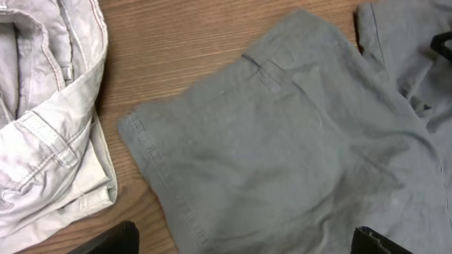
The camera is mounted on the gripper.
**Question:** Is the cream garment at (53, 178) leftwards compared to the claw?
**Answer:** yep

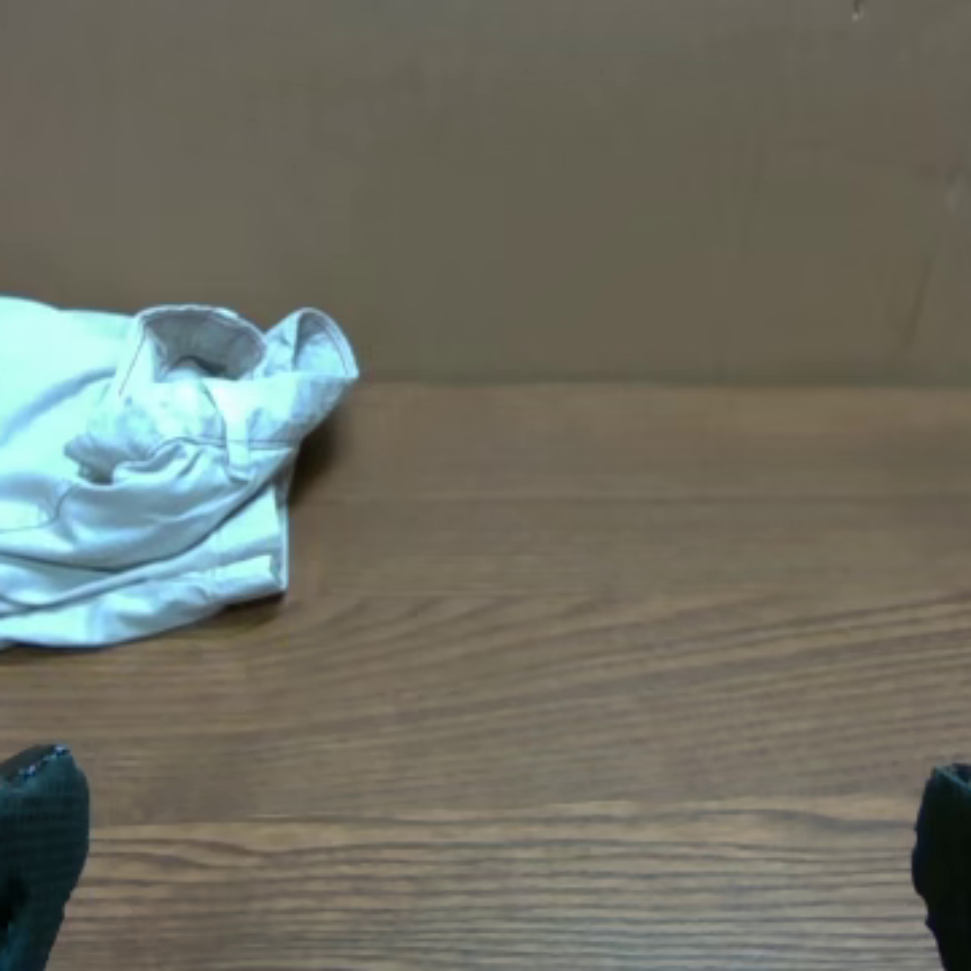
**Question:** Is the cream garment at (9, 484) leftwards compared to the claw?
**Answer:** yep

